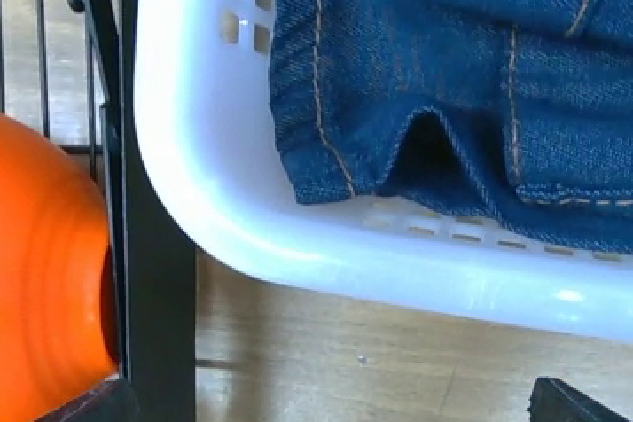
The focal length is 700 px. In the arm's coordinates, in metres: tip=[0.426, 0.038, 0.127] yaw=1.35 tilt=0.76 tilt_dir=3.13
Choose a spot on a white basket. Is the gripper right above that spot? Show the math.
White basket: at (204, 18)
Spot straight below the gripper: (397, 321)
Gap right in the picture ≈ -0.029 m
Gap up in the picture ≈ 0.082 m
Picture right, in the arm's axes = (cos(yaw), sin(yaw)) = (cos(1.35), sin(1.35)) = (0.219, 0.976)
Picture up, in the arm's axes = (-sin(yaw), cos(yaw)) = (-0.976, 0.219)
Move = gap right × picture right + gap up × picture up = -0.029 × (0.219, 0.976) + 0.082 × (-0.976, 0.219) = (-0.086, -0.010) m
New position = tip + move = (0.426, 0.038) + (-0.086, -0.010) = (0.340, 0.028) m
Length of the move = √((-0.086)² + (-0.010)²) = 0.087 m
Lined up (within 0.02 m)? 0.087 ≥ 0.02, so no
